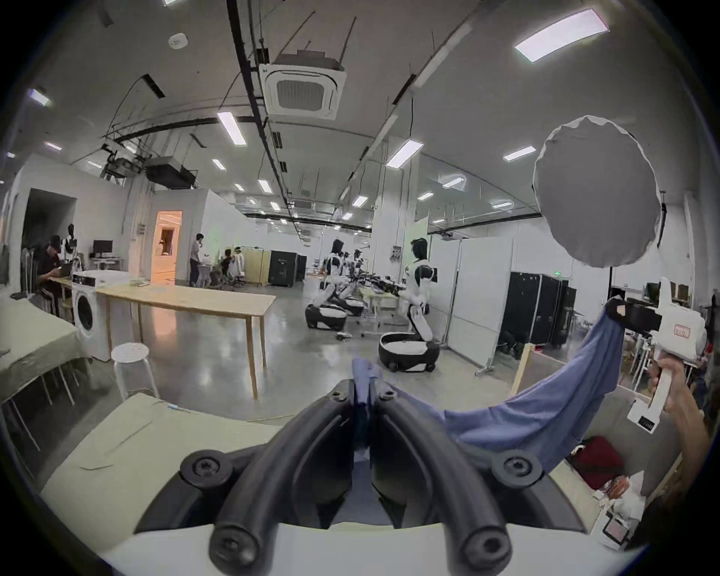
**Question:** Depth of the long light-wood table from the viewer in metres?
**Answer:** 1.34 m

